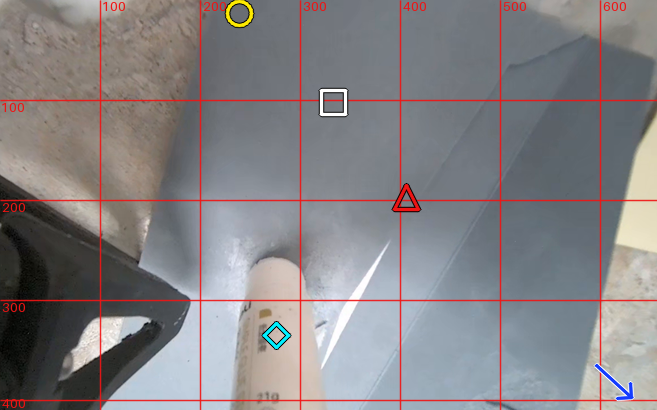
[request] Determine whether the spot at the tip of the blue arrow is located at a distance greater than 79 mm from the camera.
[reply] Yes.
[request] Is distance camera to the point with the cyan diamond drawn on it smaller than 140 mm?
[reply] Yes.
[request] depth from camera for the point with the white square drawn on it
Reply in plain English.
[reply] Measured from the camera, the point with the white square drawn on it is 131 mm away.
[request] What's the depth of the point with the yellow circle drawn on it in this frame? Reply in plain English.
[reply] The point with the yellow circle drawn on it has a depth from the camera of 122 mm.
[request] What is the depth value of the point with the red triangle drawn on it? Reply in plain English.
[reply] The point with the red triangle drawn on it sits 141 mm from the camera.
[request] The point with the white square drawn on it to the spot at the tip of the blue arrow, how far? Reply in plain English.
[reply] The segment joining the point with the white square drawn on it and the spot at the tip of the blue arrow has a length of 169 mm.
